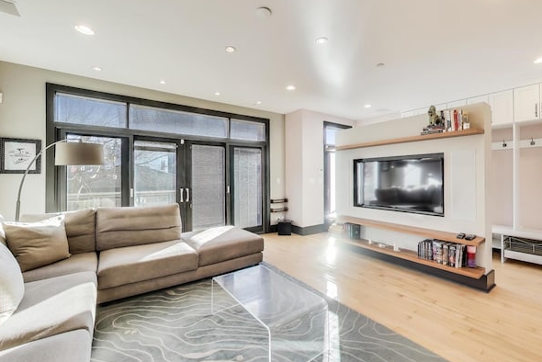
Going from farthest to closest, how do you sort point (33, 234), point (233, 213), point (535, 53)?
point (233, 213) → point (535, 53) → point (33, 234)

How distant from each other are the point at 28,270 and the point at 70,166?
2.03 metres

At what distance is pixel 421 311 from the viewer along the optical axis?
232 centimetres

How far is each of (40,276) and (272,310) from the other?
1.98m

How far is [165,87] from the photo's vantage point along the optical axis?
4154mm

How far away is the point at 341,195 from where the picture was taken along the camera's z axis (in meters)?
4.59

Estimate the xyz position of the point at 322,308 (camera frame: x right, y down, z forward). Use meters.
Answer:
(0.42, 1.03, 1.96)

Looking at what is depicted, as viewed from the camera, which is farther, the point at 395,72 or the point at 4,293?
the point at 395,72

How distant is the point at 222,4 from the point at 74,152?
2.11 m

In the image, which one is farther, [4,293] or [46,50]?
[46,50]

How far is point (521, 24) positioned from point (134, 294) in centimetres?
466

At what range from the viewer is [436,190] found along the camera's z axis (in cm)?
325

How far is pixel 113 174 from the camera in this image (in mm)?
4031

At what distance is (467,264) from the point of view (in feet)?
9.45

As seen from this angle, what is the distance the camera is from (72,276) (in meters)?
2.10

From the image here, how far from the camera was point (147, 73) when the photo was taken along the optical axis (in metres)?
3.57

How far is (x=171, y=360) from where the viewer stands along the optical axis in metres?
1.75

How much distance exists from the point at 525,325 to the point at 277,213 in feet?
13.9

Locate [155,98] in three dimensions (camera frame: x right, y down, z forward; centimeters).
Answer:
(-198, -141, 431)

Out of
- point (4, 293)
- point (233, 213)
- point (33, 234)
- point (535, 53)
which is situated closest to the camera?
point (4, 293)

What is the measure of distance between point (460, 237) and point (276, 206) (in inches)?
141

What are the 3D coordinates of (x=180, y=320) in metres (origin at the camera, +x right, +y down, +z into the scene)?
(-0.82, 1.27, 2.23)

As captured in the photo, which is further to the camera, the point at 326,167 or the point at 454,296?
the point at 326,167
